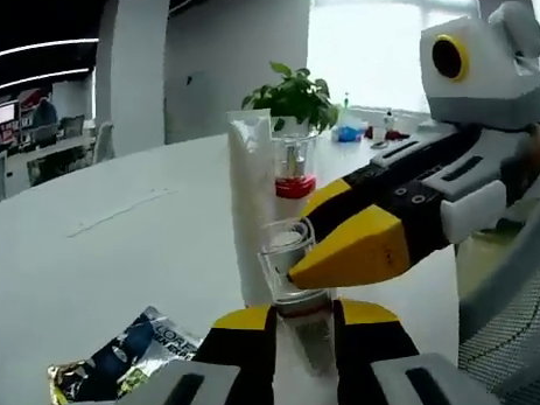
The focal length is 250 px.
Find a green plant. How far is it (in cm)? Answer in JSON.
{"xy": [297, 97], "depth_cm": 91.9}
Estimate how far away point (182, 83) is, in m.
3.102
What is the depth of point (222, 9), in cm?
255.9
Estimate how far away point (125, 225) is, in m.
0.354
